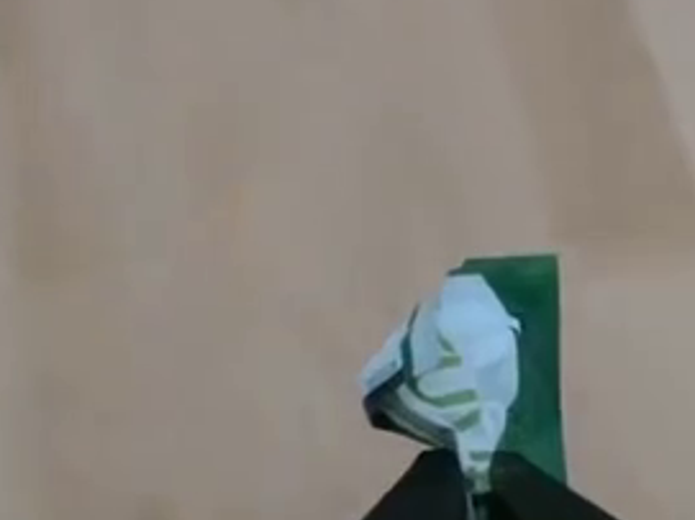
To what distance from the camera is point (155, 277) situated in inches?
8.56

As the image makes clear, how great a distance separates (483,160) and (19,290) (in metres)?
0.129

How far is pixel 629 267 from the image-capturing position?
8.85 inches

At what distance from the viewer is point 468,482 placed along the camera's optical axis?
9.7cm

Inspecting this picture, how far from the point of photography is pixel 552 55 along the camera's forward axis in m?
0.254

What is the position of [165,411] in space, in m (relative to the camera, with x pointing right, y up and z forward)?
(-0.044, -0.037, 0.203)

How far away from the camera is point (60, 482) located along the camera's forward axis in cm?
19.4

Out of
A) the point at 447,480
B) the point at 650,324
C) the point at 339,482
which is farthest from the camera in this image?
the point at 650,324

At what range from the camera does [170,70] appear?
0.244 meters

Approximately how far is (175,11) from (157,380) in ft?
0.371

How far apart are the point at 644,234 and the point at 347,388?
0.311ft

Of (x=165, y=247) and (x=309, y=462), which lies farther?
(x=165, y=247)

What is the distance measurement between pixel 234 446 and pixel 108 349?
40 mm

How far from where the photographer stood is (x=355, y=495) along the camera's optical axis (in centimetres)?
19.6

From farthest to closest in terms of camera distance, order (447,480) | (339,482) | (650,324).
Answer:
(650,324) > (339,482) > (447,480)

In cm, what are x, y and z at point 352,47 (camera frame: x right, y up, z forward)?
(0.2, 6.2, 25.1)

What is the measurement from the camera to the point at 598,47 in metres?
0.256

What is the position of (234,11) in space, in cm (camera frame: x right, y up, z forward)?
(-3.3, 7.3, 25.4)

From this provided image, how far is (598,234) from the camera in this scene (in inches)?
9.01

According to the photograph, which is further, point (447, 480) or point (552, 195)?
point (552, 195)

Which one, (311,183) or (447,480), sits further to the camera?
(311,183)

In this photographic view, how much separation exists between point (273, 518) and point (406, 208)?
0.296 ft

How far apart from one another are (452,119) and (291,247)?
6.2cm
